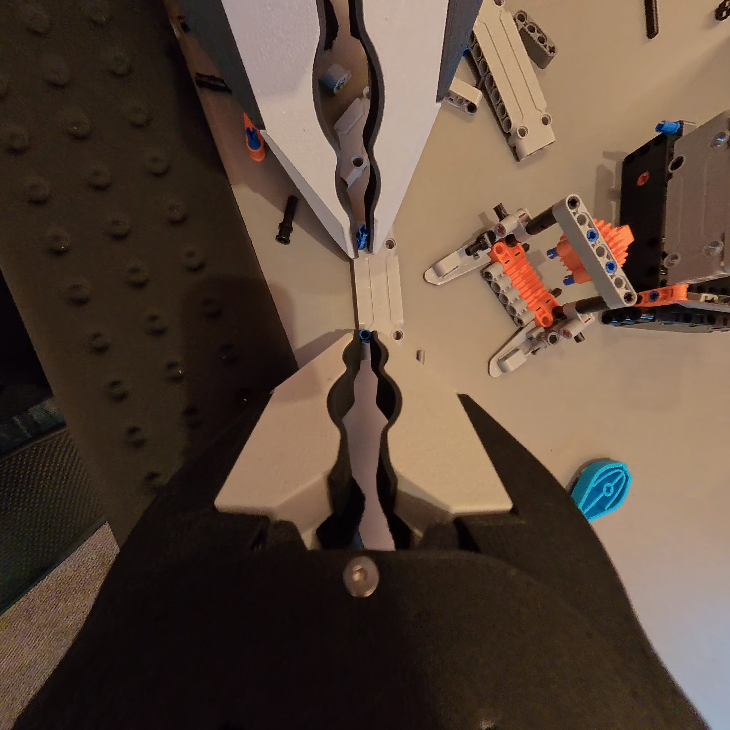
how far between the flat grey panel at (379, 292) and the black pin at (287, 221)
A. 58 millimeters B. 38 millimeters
A
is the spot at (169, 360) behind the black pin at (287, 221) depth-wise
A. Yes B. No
B
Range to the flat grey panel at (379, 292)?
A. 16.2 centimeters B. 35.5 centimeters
A
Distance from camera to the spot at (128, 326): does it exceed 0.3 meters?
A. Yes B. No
B
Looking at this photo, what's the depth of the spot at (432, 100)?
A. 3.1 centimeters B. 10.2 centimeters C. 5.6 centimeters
B
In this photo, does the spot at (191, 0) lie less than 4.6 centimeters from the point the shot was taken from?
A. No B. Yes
A
